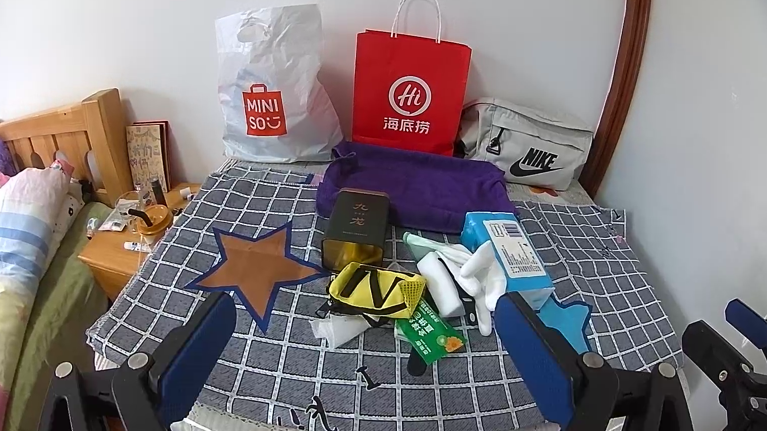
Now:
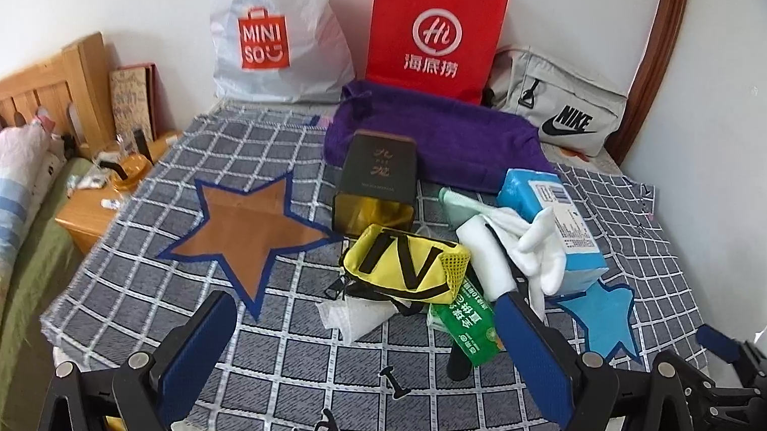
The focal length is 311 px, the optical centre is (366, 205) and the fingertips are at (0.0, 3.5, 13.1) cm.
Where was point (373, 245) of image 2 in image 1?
[351, 277]
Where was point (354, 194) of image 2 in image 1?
[337, 240]
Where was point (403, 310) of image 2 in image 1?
[373, 324]
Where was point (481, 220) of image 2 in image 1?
[435, 255]
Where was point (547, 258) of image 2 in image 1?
[489, 281]
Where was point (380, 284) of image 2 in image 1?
[355, 305]
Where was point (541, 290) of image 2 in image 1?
[486, 307]
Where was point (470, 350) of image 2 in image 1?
[423, 352]
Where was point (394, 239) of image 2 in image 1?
[367, 272]
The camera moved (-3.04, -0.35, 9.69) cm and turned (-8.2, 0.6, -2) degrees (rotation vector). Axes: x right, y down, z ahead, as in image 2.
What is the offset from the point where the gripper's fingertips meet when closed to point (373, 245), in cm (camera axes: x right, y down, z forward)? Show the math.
Same point in image 1: (351, 277)
Lens distortion: small
Corrected for the turn = (351, 277) rotated by (8.2, -0.6, 2) degrees = (346, 231)
Shift in x = 346 - 373 = -27 px
Pixels from centre = 346 - 366 = -20 px
Depth = (focal length * move right - pixels from centre * move ahead) / shift = (311 * (-3.04) - (-20) * 9.69) / (-27) = (-945.44 - (-193.8)) / (-27) = -751.64 / (-27) = 27.8 cm
Right of the camera = (x - centre x) * depth / focal length = (373 - 366) * 27.8 / 311 = 0.6 cm
Down from the camera = (y - centre y) * depth / focal length = (245 - 205) * 27.8 / 311 = 3.6 cm
From the fingertips = (right, down, depth) - fingertips = (0.6, 3.6, 27.8) - (0.0, 3.5, 13.1) = (0.6, 0.1, 14.7) cm
Would closing now pinch that exact spot? no
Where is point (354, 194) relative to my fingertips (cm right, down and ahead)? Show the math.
Same point in image 1: (337, 240)
Lens distortion: small
Corrected for the turn = (337, 240) rotated by (8.2, -0.6, 2) degrees = (333, 194)
Shift in x = 333 - 354 = -21 px
Pixels from centre = 333 - 366 = -33 px
Depth = (focal length * move right - pixels from centre * move ahead) / shift = (311 * (-3.04) - (-33) * 9.69) / (-21) = (-945.44 - (-319.77)) / (-21) = -625.67 / (-21) = 29.8 cm
Right of the camera = (x - centre x) * depth / focal length = (354 - 366) * 29.8 / 311 = -1.1 cm
Down from the camera = (y - centre y) * depth / focal length = (194 - 205) * 29.8 / 311 = -1.1 cm
From the fingertips = (right, down, depth) - fingertips = (-1.1, -1.1, 29.8) - (0.0, 3.5, 13.1) = (-1.1, -4.6, 16.7) cm
Would closing now pinch that exact spot? no
